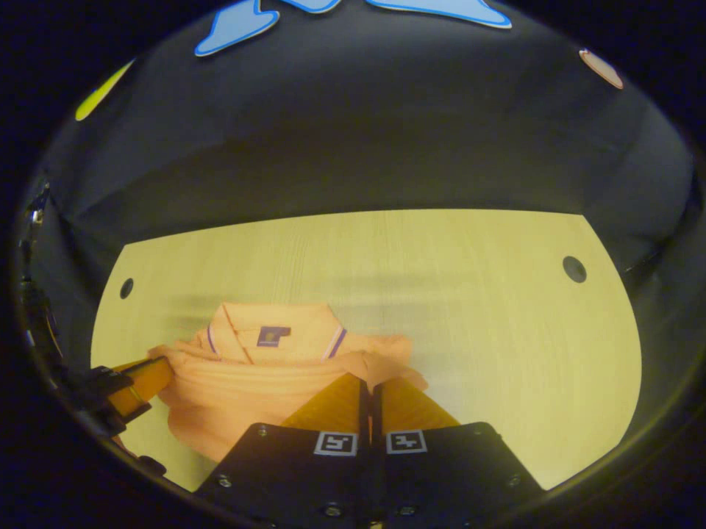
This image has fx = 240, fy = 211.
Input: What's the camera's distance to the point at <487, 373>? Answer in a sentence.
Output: The distance from the camera to the point at <487, 373> is 20.4 cm.
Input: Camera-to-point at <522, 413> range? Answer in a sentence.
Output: The camera is separated from the point at <522, 413> by 15.9 cm.
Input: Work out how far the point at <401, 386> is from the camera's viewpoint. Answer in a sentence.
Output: From the viewpoint of this photo, the point at <401, 386> is 11.2 cm away.
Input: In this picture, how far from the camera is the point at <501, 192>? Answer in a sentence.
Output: As far as I can tell, the point at <501, 192> is 31.5 cm from the camera.
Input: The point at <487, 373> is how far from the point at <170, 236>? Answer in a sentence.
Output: The point at <170, 236> and the point at <487, 373> sit about 61.6 cm from each other.
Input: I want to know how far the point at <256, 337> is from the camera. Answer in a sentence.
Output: In camera coordinates, the point at <256, 337> has a depth of 25.4 cm.
